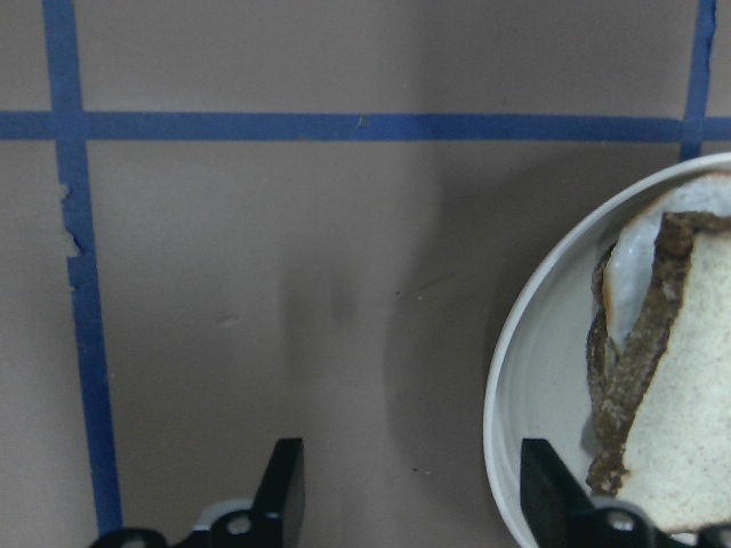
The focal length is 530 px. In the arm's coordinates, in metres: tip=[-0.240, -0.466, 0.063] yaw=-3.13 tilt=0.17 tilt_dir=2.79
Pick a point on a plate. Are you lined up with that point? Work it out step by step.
Plate: pixel (537, 396)
Going straight down, the gripper lands at: (376, 389)
Offset right in the image ≈ 0.068 m
Offset up in the image ≈ -0.006 m
Image right, in the arm's axes = (cos(yaw), sin(yaw)) = (cos(-3.13), sin(-3.13)) = (-1.000, -0.012)
Image up, in the arm's axes = (-sin(yaw), cos(yaw)) = (0.012, -1.000)
Move = offset right × image right + offset up × image up = 0.068 × (-1.000, -0.012) + (-0.006) × (0.012, -1.000) = (-0.068, 0.005) m
New position = tip + move = (-0.240, -0.466) + (-0.068, 0.005) = (-0.308, -0.461) m
Length of the move = √((-0.068)² + 0.005²) = 0.068 m
Lined up (within 0.02 m)? 0.068 ≥ 0.02, so no
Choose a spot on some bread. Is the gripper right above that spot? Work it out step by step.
Bread: pixel (658, 385)
Going straight down, the gripper lands at: (376, 389)
Offset right in the image ≈ 0.092 m
Offset up in the image ≈ 0.013 m
Image right, in the arm's axes = (cos(yaw), sin(yaw)) = (cos(-3.13), sin(-3.13)) = (-1.000, -0.012)
Image up, in the arm's axes = (-sin(yaw), cos(yaw)) = (0.012, -1.000)
Move = offset right × image right + offset up × image up = 0.092 × (-1.000, -0.012) + 0.013 × (0.012, -1.000) = (-0.092, -0.014) m
New position = tip + move = (-0.240, -0.466) + (-0.092, -0.014) = (-0.332, -0.480) m
Length of the move = √((-0.092)² + (-0.014)²) = 0.093 m
Lined up (within 0.02 m)? 0.093 ≥ 0.02, so no
